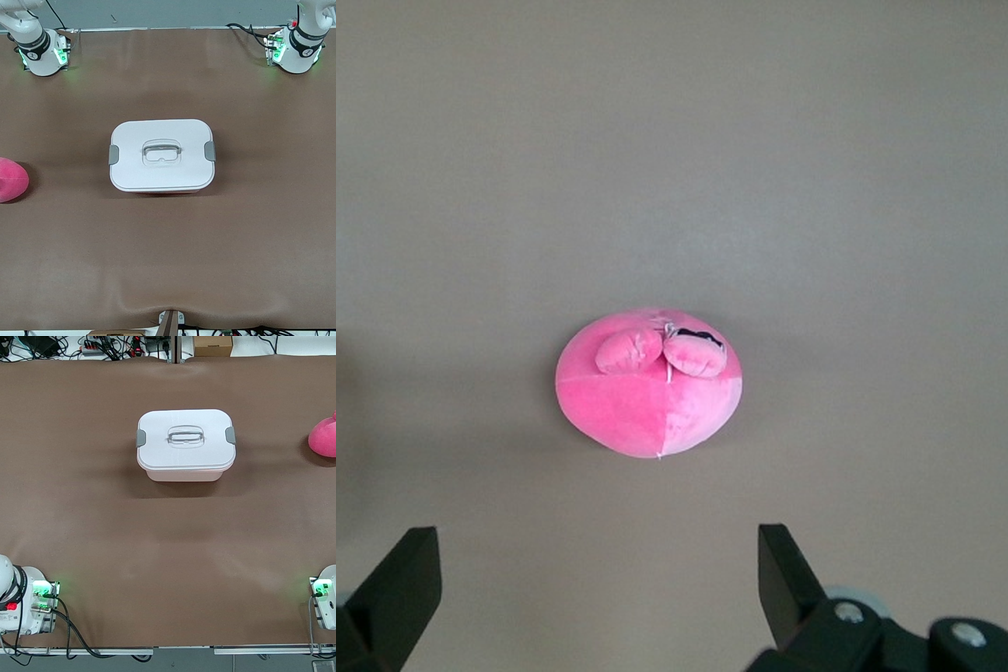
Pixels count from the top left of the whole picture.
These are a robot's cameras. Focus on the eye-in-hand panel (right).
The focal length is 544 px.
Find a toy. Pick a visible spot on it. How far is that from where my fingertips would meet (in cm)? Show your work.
Where the fingertips would meet: pixel (599, 535), depth: about 16.4 cm
Toy: pixel (648, 382), depth: about 48.1 cm
Ahead = object depth - fingertip depth = 48.1 - 16.4 = 31.7 cm
Right of the fingertips: about 2.3 cm
Down from the fingertips: about -2.0 cm
Straight-line distance = sqrt(ahead^2 + right^2 + down^2) = sqrt(31.7^2 + 2.3^2 + (-2.0)^2) = 31.8 cm
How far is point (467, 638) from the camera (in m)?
0.649
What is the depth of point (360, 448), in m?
0.626
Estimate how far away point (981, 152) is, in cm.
61.1
